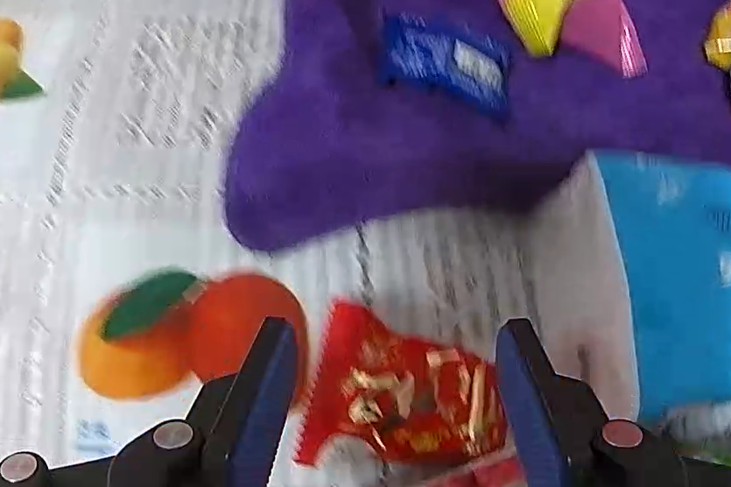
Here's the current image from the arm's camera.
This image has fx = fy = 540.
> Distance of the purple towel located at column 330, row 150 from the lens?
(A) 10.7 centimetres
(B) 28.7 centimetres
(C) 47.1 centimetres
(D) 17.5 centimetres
D
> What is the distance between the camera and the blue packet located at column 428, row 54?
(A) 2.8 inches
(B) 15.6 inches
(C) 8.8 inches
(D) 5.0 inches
C
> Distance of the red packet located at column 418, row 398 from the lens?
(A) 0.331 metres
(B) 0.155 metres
B
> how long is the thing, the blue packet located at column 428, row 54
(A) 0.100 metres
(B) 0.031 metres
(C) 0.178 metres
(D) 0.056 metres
D
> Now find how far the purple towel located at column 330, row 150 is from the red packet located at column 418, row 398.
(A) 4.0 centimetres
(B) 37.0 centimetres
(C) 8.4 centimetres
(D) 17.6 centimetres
C
